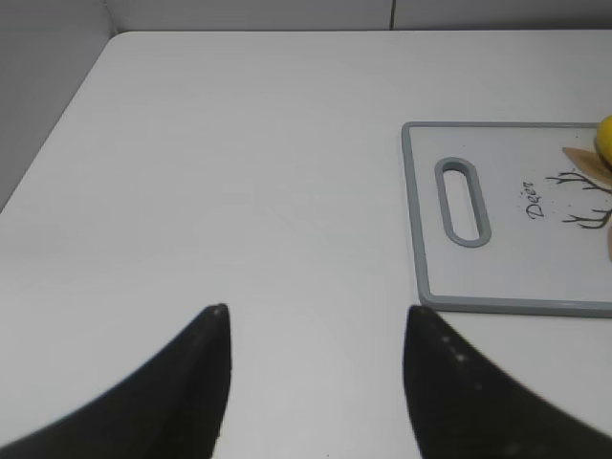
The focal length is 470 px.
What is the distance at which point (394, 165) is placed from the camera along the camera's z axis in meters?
0.48

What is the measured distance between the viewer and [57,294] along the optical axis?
0.40m

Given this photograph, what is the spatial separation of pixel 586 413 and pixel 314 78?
44.4cm

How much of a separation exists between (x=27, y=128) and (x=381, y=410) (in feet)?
1.46

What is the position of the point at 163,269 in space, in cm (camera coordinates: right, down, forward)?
(-12.6, 4.7, 40.9)

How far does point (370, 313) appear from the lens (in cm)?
37.5

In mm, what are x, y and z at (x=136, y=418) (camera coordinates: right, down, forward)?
(-26, 31, 71)

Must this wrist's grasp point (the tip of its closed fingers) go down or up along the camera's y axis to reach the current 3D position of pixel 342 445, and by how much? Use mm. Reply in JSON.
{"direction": "down", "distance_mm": 120}

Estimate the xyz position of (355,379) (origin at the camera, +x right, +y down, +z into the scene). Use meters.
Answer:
(0.034, 0.119, 0.341)

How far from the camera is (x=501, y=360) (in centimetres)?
34.8

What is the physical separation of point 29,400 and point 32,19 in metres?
0.38

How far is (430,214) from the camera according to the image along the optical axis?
0.43 meters

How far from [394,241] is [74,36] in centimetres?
46.2

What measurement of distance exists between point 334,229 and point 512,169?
188 millimetres

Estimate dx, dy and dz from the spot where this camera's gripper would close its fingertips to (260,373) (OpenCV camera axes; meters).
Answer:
(-0.037, 0.084, 0.226)

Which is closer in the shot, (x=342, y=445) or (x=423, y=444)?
(x=423, y=444)

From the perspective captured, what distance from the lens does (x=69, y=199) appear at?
0.47 meters

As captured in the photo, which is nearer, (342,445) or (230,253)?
(342,445)

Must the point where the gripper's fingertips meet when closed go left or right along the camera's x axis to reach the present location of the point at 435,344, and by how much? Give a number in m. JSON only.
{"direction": "right", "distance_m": 0.023}

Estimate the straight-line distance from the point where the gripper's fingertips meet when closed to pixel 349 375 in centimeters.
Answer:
24.0

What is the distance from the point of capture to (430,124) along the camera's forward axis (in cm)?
51.1

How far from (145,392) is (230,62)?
1.935 ft

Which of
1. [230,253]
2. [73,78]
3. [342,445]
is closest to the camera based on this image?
[342,445]

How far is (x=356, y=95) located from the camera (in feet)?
1.84

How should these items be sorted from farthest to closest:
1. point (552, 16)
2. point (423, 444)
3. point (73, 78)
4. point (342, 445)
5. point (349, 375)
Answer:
point (552, 16) → point (73, 78) → point (349, 375) → point (342, 445) → point (423, 444)

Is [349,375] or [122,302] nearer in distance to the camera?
[349,375]

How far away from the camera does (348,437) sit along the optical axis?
1.037ft
